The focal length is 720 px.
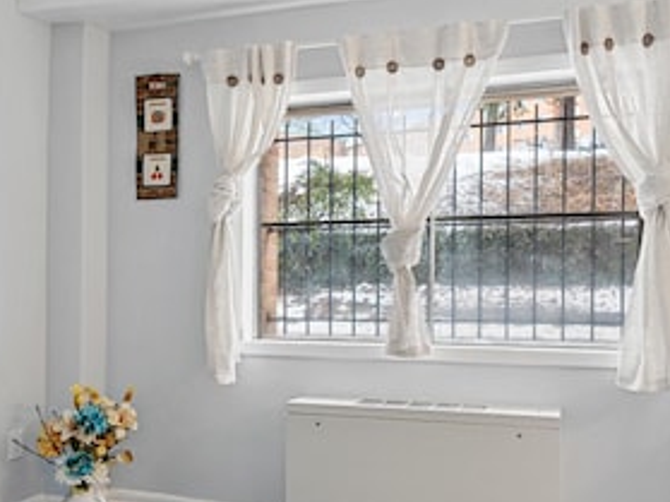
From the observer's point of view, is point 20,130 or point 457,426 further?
point 20,130

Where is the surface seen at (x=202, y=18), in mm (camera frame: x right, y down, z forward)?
(-668, -1165, 3697)

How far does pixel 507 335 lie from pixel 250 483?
1.44 metres

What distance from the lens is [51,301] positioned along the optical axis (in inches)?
147

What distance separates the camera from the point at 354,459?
10.1 ft

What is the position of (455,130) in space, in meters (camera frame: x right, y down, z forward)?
(0.52, -0.51, 3.16)

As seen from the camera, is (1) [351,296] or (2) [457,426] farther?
(1) [351,296]

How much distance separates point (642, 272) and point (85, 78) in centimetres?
284

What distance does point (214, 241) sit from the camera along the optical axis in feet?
11.5

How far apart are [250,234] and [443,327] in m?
1.09

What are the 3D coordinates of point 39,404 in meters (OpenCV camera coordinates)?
(-1.54, 0.81, 3.67)

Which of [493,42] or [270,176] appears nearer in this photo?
[493,42]

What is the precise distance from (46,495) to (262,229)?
1.81m

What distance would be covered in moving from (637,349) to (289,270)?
1690mm

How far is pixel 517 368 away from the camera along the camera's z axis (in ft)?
10.1

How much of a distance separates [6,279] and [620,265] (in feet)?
9.45

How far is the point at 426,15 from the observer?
131 inches

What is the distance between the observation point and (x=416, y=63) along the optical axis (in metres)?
3.24

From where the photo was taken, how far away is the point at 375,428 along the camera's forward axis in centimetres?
305

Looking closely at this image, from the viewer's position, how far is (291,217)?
12.1 feet

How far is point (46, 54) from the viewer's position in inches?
150
